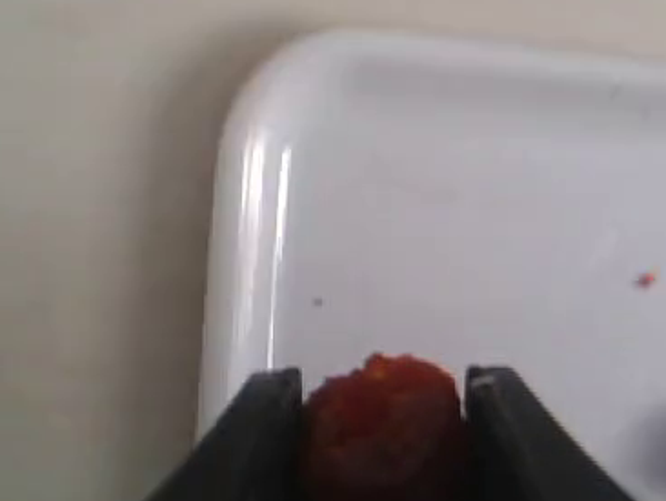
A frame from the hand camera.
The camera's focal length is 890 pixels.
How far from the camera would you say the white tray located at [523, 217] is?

22.2 centimetres.

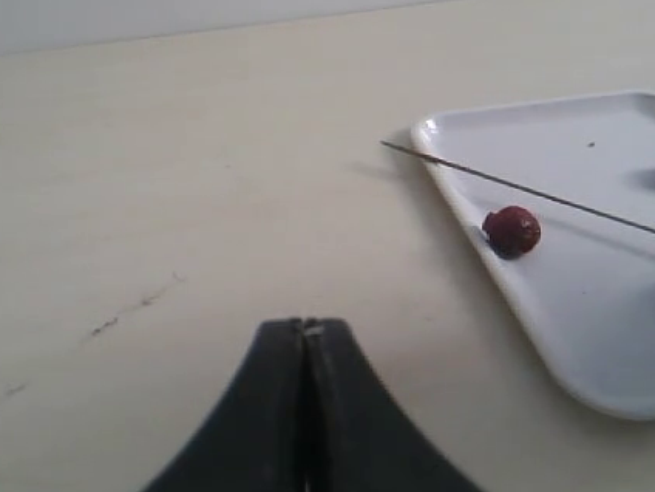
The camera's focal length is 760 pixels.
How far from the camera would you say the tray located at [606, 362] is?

36.1 centimetres.

